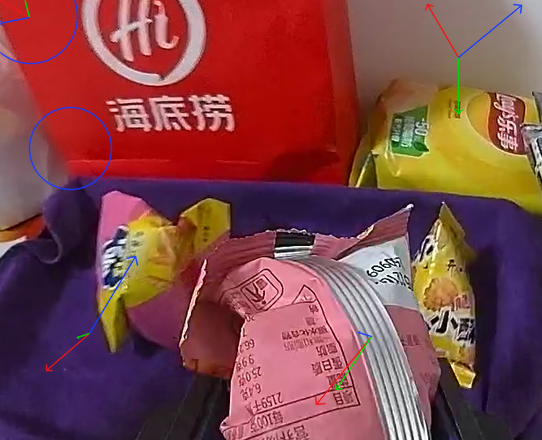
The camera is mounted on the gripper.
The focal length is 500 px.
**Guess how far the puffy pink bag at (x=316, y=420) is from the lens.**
3.2 inches

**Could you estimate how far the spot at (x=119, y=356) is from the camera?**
11.6 inches

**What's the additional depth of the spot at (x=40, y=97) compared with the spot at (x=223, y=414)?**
9.6 inches

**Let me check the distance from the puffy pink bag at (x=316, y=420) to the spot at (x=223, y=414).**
1.0 inches

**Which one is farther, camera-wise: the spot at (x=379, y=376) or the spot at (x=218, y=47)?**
the spot at (x=218, y=47)

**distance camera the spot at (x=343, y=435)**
3.2 inches

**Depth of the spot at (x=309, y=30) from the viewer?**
10.1 inches

